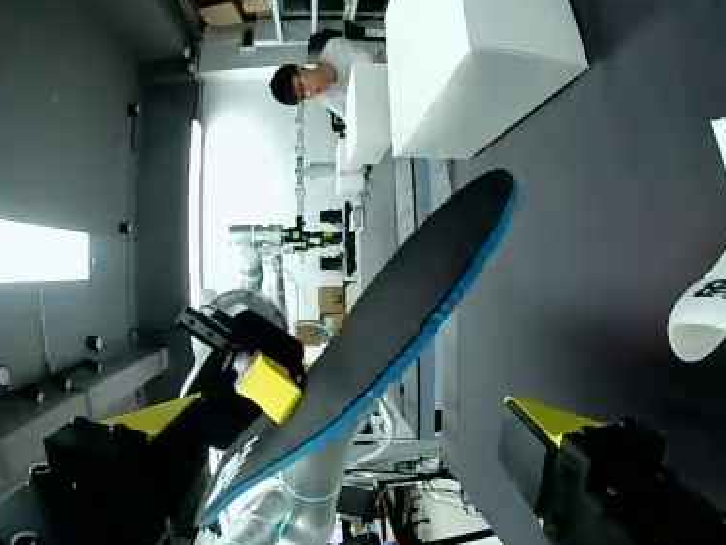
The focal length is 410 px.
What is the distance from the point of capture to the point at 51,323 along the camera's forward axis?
9.198ft

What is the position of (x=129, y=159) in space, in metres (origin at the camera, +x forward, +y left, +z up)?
(4.302, 2.854, 1.361)

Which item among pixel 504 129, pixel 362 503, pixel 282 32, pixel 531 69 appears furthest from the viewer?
pixel 282 32

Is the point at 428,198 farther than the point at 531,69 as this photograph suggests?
Yes

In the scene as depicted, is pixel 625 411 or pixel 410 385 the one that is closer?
pixel 625 411

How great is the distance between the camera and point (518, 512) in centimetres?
52.5

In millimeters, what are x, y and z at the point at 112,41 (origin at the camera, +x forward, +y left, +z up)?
(3454, 2833, 2573)

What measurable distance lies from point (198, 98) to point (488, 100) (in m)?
4.983

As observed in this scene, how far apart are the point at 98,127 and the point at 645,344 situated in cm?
473.6

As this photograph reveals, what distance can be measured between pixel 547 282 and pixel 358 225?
218.8cm

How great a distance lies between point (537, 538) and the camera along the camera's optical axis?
17.82 inches

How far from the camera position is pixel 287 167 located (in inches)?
179.26

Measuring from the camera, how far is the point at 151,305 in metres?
4.473

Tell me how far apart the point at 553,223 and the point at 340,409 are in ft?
1.366

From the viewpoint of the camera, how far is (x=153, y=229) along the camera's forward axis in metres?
4.458

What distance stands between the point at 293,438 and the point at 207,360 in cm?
15.5

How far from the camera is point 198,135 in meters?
4.486

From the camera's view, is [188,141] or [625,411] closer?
[625,411]

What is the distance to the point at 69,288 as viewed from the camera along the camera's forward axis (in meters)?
3.128

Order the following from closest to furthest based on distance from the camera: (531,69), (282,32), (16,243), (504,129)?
(531,69) → (504,129) → (16,243) → (282,32)

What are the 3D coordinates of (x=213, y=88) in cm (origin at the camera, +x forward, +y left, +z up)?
(450.4, 185.9, 227.4)

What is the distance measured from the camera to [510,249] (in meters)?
0.580

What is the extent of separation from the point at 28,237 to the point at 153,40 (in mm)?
3604
